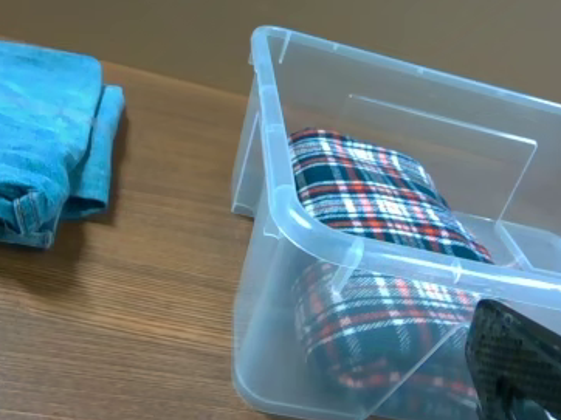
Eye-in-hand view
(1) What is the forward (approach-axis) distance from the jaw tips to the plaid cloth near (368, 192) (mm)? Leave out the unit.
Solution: 243
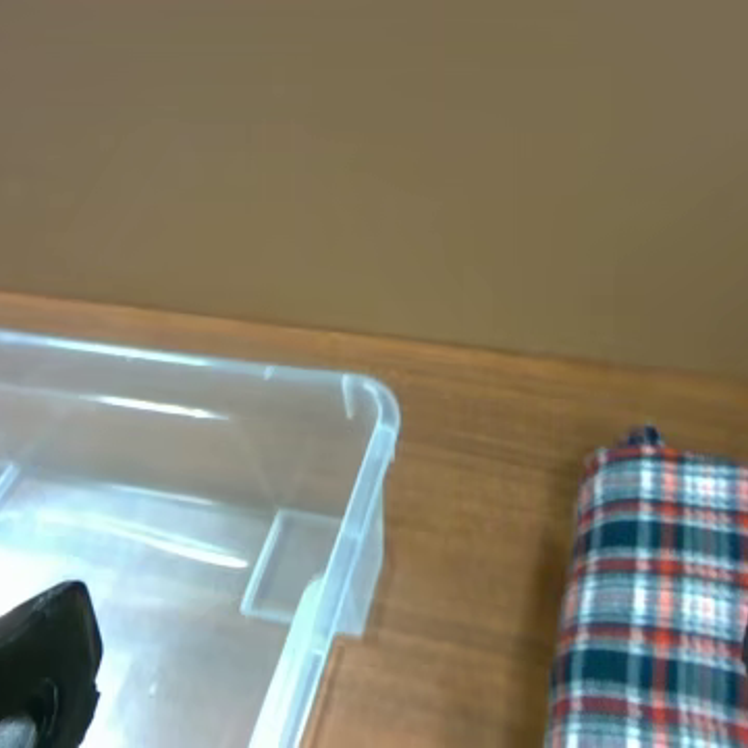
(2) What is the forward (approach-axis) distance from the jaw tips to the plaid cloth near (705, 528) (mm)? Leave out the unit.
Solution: 226
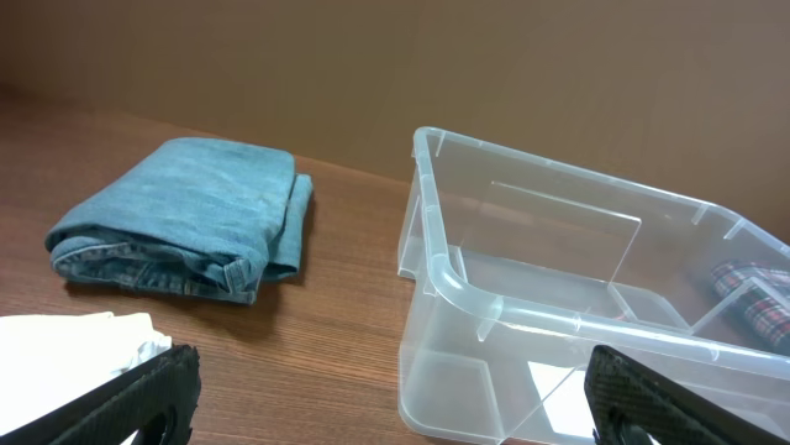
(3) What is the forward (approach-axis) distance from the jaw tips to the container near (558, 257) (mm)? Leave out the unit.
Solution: 356
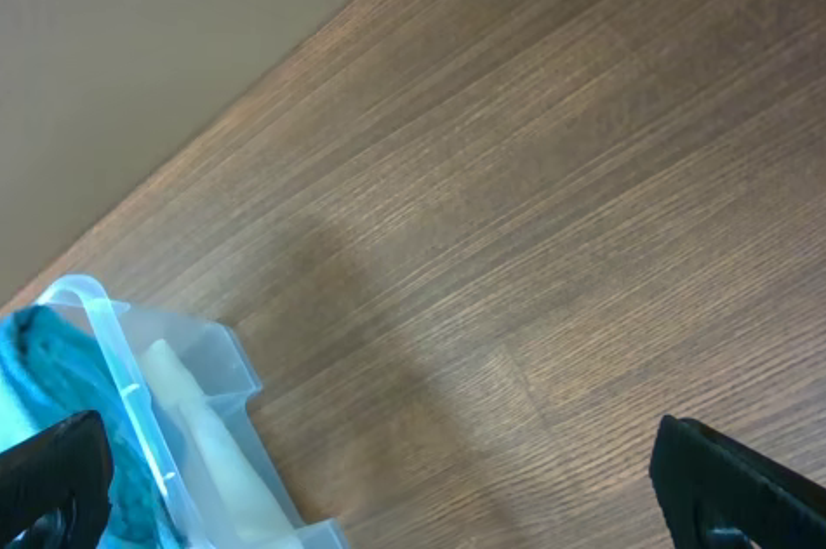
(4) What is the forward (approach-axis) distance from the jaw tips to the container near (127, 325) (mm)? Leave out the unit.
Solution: 189
